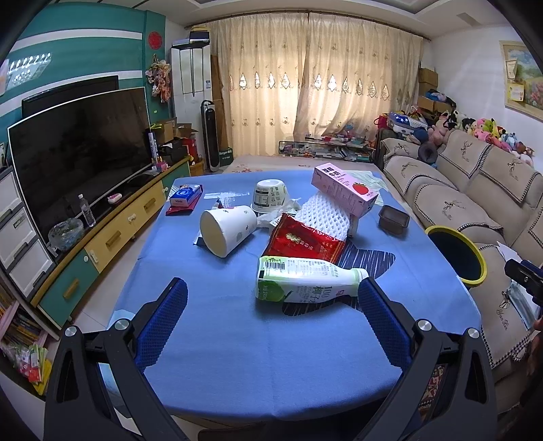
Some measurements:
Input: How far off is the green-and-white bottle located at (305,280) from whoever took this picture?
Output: around 25 cm
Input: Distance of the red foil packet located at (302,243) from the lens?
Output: around 32 cm
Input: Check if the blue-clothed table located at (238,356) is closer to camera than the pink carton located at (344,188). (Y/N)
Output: Y
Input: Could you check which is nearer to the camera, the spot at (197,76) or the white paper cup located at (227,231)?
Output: the white paper cup located at (227,231)
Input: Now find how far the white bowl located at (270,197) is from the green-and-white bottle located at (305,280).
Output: around 23 cm
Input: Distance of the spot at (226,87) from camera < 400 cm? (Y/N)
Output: Y
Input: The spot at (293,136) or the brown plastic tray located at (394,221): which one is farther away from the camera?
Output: the spot at (293,136)
